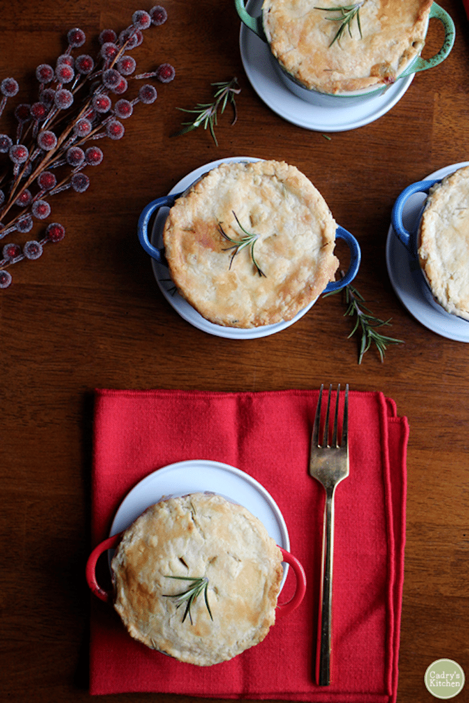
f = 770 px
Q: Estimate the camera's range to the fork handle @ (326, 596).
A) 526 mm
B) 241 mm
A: A)
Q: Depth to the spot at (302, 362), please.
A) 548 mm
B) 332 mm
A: A)
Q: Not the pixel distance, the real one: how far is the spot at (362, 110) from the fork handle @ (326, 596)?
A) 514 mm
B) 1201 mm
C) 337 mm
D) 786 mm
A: C)
